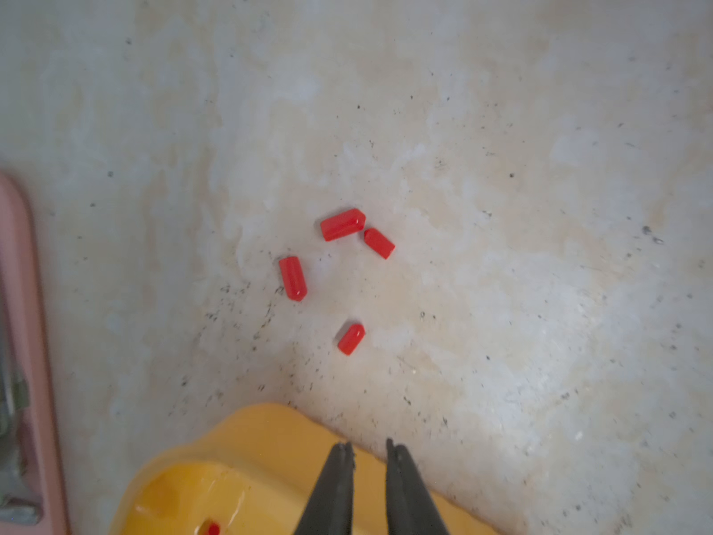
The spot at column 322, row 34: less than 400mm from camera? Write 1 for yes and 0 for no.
1
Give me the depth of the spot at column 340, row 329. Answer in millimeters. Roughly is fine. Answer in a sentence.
The depth at the spot at column 340, row 329 is 165mm.
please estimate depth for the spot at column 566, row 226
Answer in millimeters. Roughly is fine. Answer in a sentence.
Measured from the camera, the spot at column 566, row 226 is 145mm away.
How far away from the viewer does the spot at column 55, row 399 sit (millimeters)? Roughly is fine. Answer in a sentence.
The spot at column 55, row 399 appears at a camera distance of 197mm.
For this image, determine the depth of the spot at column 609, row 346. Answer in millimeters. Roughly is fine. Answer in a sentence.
The spot at column 609, row 346 is at a depth of 146mm.
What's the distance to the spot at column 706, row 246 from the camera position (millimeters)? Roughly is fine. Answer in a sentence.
The image puts the spot at column 706, row 246 at a depth of 137mm.
